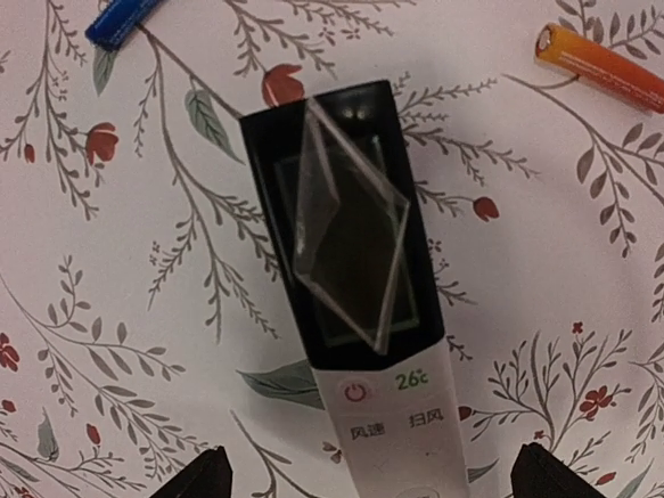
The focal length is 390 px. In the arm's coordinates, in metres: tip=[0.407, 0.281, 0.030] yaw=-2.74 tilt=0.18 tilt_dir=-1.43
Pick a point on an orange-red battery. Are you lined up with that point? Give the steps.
Orange-red battery: pixel (563, 48)
Going straight down, the gripper lands at: (370, 471)
Offset right in the image ~ 0.049 m
Offset up in the image ~ 0.107 m
Image right, in the arm's axes = (cos(yaw), sin(yaw)) = (cos(-2.74), sin(-2.74)) = (-0.920, -0.391)
Image up, in the arm's axes = (-sin(yaw), cos(yaw)) = (0.391, -0.920)
Move = offset right * image right + offset up * image up = 0.049 * (-0.920, -0.391) + 0.107 * (0.391, -0.920) = (-0.003, -0.118) m
Target = tip + move = (0.407, 0.281) + (-0.003, -0.118) = (0.404, 0.163) m
Length of the move = sqrt((-0.003)**2 + (-0.118)**2) = 0.118 m
Lined up (within 0.02 m)? 0.118 >= 0.02, so no
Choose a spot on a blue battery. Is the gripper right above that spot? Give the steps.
Blue battery: pixel (122, 16)
Going straight down, the gripper lands at: (370, 471)
Offset right in the image ~ -0.059 m
Offset up in the image ~ 0.121 m
Image right, in the arm's axes = (cos(yaw), sin(yaw)) = (cos(-2.74), sin(-2.74)) = (-0.920, -0.391)
Image up, in the arm's axes = (-sin(yaw), cos(yaw)) = (0.391, -0.920)
Move = offset right * image right + offset up * image up = -0.059 * (-0.920, -0.391) + 0.121 * (0.391, -0.920) = (0.102, -0.088) m
Target = tip + move = (0.407, 0.281) + (0.102, -0.088) = (0.509, 0.193) m
Length of the move = sqrt(0.102**2 + (-0.088)**2) = 0.135 m
Lined up (within 0.02 m)? 0.135 >= 0.02, so no
